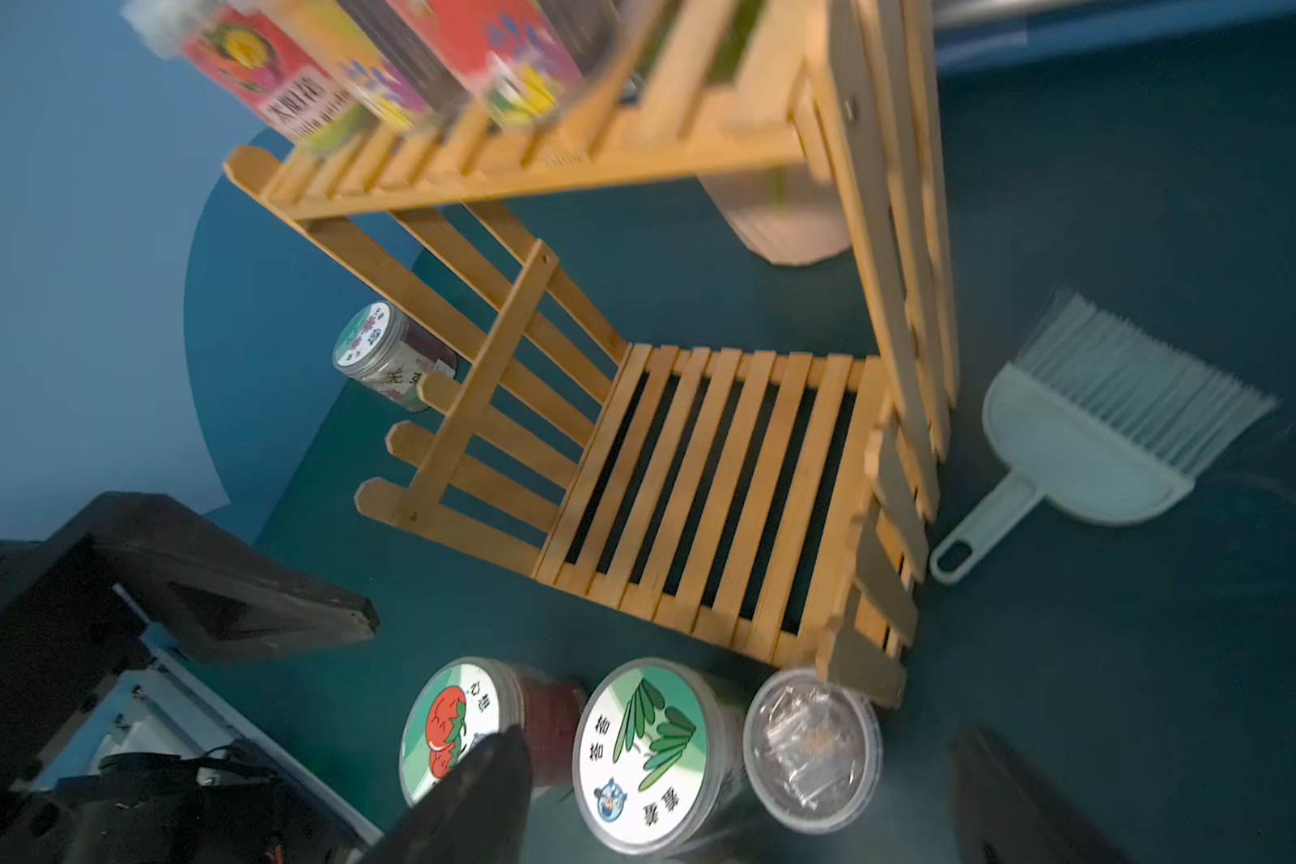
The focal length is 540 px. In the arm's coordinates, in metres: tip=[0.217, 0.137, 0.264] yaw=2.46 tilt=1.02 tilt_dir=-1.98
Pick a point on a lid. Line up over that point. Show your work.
Lid: pixel (809, 730)
Where the gripper would land: (910, 773)
Offset right in the image ≈ -0.041 m
Offset up in the image ≈ 0.017 m
Image right, in the arm's axes = (cos(yaw), sin(yaw)) = (cos(2.46), sin(2.46)) = (-0.777, 0.630)
Image up, in the arm's axes = (-sin(yaw), cos(yaw)) = (-0.630, -0.777)
Move = offset right * image right + offset up * image up = -0.041 * (-0.777, 0.630) + 0.017 * (-0.630, -0.777) = (0.021, -0.039) m
Target = tip + move = (0.217, 0.137) + (0.021, -0.039) = (0.238, 0.098) m
Distance to move = sqrt(0.021^2 + (-0.039)^2) = 0.044 m
Lined up before moving (within 0.02 m)? 0.044 >= 0.02, so no
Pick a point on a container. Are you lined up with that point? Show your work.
Container: pixel (480, 696)
Where the gripper would land: (910, 773)
Offset right in the image ≈ -0.242 m
Offset up in the image ≈ 0.036 m
Image right, in the arm's axes = (cos(yaw), sin(yaw)) = (cos(2.46), sin(2.46)) = (-0.777, 0.630)
Image up, in the arm's axes = (-sin(yaw), cos(yaw)) = (-0.630, -0.777)
Move = offset right * image right + offset up * image up = -0.242 * (-0.777, 0.630) + 0.036 * (-0.630, -0.777) = (0.165, -0.180) m
Target = tip + move = (0.217, 0.137) + (0.165, -0.180) = (0.382, -0.043) m
Distance to move = sqrt(0.165^2 + (-0.180)^2) = 0.244 m
Lined up (within 0.02 m)? 0.244 >= 0.02, so no
